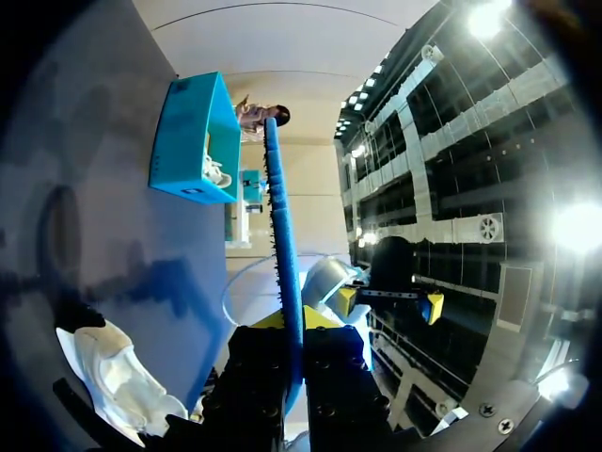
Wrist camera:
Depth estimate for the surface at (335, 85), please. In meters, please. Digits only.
1.596
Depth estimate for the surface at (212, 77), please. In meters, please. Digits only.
0.343
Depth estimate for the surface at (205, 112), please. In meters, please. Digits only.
0.345
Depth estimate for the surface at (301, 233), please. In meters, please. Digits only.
2.400
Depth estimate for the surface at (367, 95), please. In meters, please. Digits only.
4.313
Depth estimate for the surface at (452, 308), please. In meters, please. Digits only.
2.910
